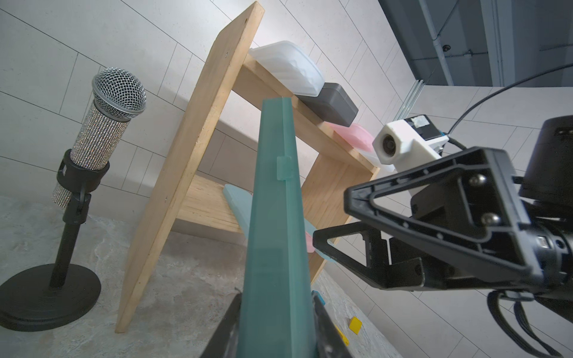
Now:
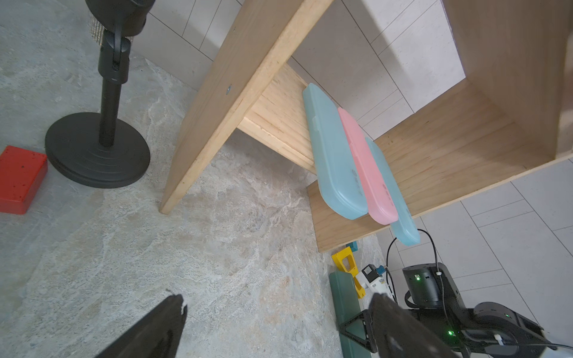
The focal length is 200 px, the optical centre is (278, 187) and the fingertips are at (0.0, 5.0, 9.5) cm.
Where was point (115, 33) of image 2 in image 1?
[80, 192]
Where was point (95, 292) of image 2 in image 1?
out of view
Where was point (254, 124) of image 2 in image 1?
[187, 212]
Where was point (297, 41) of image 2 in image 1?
[200, 157]
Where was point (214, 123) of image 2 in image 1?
[159, 223]
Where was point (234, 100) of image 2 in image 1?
[170, 202]
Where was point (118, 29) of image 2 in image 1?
[83, 189]
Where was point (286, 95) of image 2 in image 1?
[209, 194]
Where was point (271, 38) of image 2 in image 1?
[185, 163]
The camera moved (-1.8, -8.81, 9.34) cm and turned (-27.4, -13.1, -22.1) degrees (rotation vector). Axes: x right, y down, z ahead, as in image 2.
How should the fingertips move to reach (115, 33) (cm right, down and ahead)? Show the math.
In image 1: (80, 192)
Lens distortion: small
Corrected for the turn = (80, 192) rotated by (27.4, 13.1, 22.1) degrees = (158, 29)
Parallax in x = 158 − 115 = 43 px
Pixels from centre = 158 − 278 = -120 px
Depth = (focal length × move right − pixels from centre × move ahead) ÷ parallax = (200 × (-1.8) − (-120) × 9.34) ÷ 43 = (-360 − (-1120.8)) ÷ 43 = 760.8 ÷ 43 = 17.7 cm
Right of the camera ≈ -14.4 cm
Down from the camera ≈ -12.8 cm
Offset = (right, down, depth) − fingertips = (-14.4, -12.8, 17.7) − (0.0, 5.0, 9.5) = (-14.4, -17.8, 8.2) cm
Between the fingers? no
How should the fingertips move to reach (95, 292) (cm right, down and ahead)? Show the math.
In image 1: out of view, so can't triangulate
Depth ≈ 21.6 cm
Right of the camera ≈ -19.8 cm
Down from the camera ≈ 10.5 cm
Offset = (right, down, depth) − fingertips = (-19.8, 10.5, 21.6) − (0.0, 5.0, 9.5) = (-19.8, 5.5, 12.1) cm
Between the fingers? no
